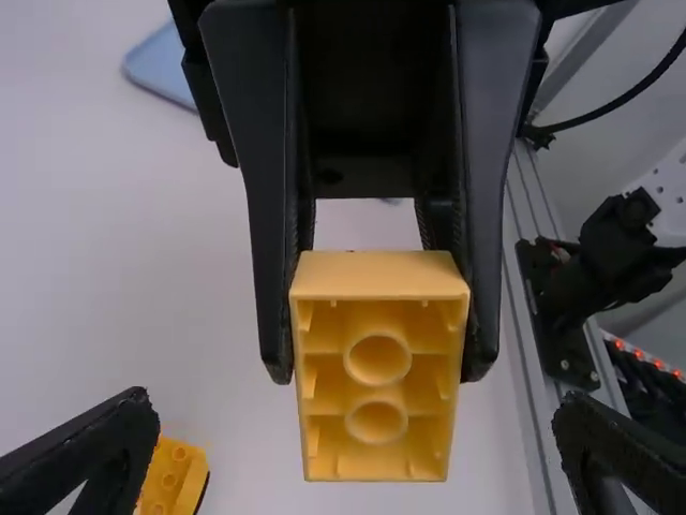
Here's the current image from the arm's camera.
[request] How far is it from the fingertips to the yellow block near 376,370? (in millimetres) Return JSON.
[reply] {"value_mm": 20}
